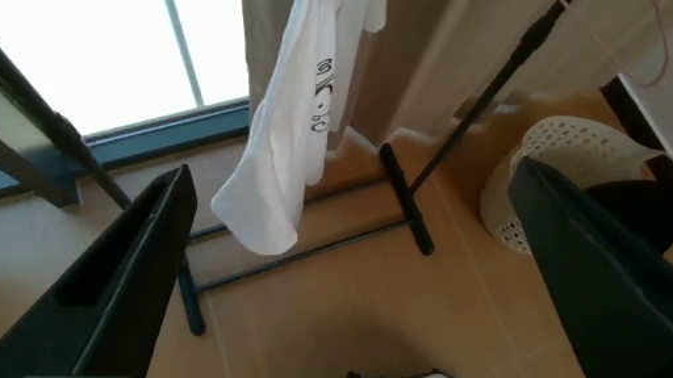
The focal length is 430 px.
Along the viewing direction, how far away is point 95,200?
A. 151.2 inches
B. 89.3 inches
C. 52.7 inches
C.
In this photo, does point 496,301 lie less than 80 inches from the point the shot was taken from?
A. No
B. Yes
B.
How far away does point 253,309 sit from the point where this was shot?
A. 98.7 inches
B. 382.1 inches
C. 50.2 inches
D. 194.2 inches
C.
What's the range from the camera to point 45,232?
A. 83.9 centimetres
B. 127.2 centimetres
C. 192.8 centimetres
B.
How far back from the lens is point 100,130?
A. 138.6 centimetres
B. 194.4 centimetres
A.
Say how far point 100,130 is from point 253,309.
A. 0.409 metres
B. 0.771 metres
B.
